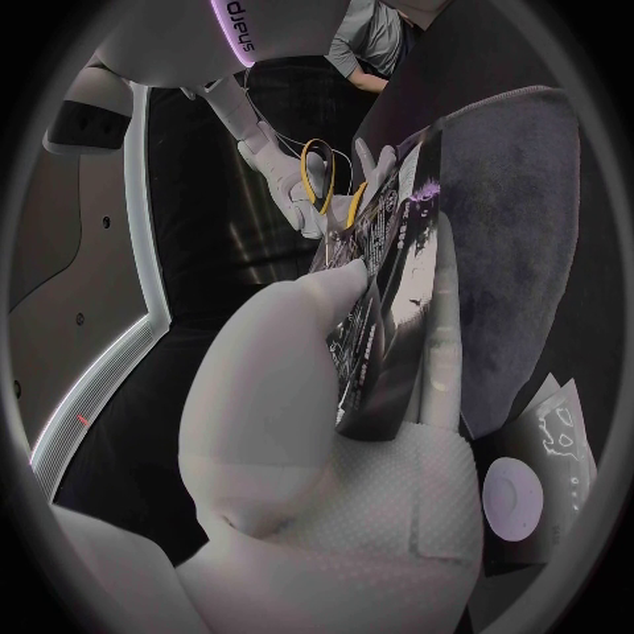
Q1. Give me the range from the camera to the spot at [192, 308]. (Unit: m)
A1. 1.411 m

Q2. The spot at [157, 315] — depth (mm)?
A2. 1242 mm

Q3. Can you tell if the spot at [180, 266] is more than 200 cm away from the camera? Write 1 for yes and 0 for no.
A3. 0

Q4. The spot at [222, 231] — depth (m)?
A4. 1.151 m

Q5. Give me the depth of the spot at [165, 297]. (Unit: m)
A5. 1.293 m

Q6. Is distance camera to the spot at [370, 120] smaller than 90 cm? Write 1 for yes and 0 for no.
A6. 1

